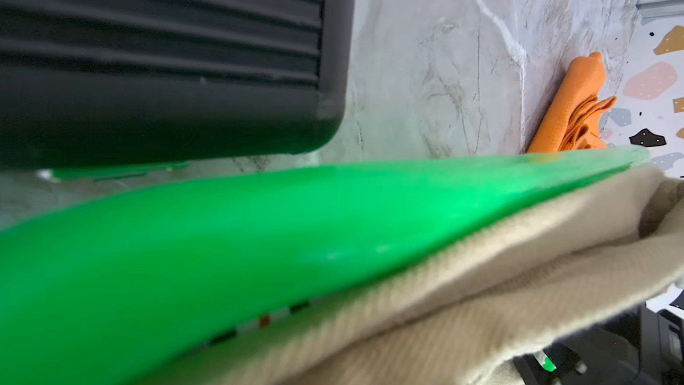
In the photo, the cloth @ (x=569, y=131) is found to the right of the gripper.
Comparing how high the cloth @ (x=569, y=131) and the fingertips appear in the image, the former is higher.
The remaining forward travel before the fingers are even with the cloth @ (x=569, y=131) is 0.242 m.
